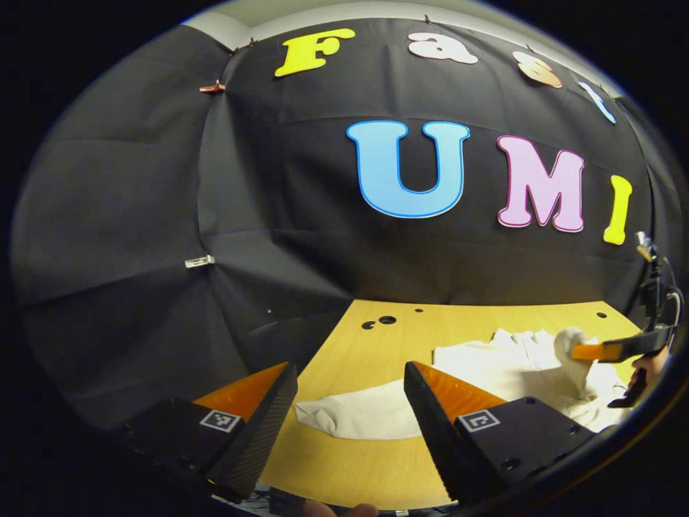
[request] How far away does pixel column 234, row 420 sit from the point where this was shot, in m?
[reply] Somewhere near 0.060 meters.
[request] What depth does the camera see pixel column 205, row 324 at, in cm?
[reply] I'd estimate 55.5 centimeters.
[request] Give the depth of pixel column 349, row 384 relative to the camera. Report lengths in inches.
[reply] Close to 14.9 inches.
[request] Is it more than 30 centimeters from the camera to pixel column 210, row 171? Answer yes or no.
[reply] Yes
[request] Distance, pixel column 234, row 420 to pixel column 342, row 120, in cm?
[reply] Estimated: 65.6 centimeters.
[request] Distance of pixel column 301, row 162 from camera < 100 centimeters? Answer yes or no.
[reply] Yes
